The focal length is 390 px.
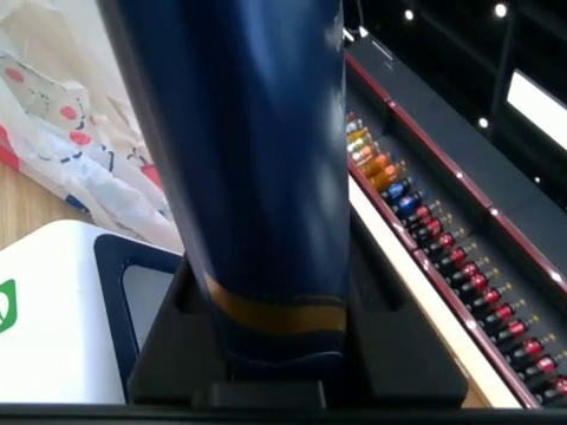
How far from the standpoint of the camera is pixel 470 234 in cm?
195.7

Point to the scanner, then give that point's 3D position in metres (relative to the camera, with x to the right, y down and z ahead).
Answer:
(47, 319), at (-0.069, 0.031, 0.106)

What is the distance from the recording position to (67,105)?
11.35 inches

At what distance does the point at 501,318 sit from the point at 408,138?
1.064 metres

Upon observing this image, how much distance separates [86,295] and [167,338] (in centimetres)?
6.0

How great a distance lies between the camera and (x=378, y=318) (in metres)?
0.077

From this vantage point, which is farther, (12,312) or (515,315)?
(515,315)

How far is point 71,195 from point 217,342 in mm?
188

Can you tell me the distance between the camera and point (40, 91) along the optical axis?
0.266 metres

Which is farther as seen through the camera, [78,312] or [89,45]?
[89,45]

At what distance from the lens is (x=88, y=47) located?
34.4cm

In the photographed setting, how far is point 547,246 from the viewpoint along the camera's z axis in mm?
1921

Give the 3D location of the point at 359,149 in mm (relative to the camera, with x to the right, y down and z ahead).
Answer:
(430, -362, 2248)

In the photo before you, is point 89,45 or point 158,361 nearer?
point 158,361

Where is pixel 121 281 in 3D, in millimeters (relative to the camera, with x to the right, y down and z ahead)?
(-59, 25, 134)

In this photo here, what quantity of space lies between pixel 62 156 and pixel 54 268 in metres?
0.113

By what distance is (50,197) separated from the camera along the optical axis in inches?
8.53

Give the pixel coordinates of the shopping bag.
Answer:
(36, 118)

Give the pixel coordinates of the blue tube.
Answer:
[248,165]

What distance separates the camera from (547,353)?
1672 mm
